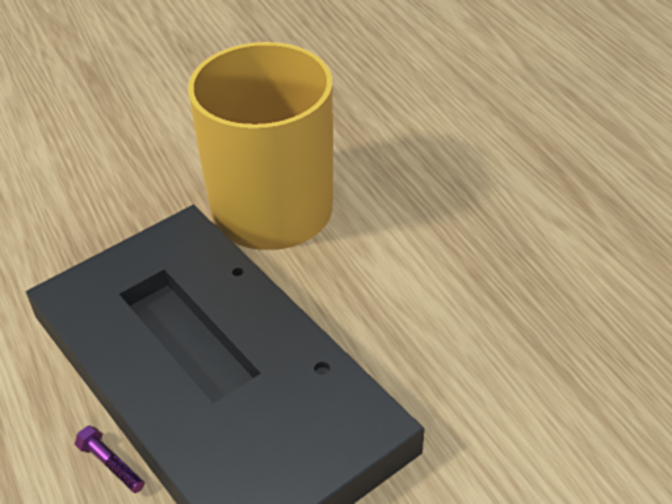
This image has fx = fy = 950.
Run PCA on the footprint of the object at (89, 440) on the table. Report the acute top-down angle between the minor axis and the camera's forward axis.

43 degrees

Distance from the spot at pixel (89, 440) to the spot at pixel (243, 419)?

5.1 cm

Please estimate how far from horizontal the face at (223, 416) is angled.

0 degrees

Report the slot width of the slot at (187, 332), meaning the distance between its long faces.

1.9 cm

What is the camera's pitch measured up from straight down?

44 degrees

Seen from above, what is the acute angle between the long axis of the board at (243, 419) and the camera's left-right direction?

51 degrees

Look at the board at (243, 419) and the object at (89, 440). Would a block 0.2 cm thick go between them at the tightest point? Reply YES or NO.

YES

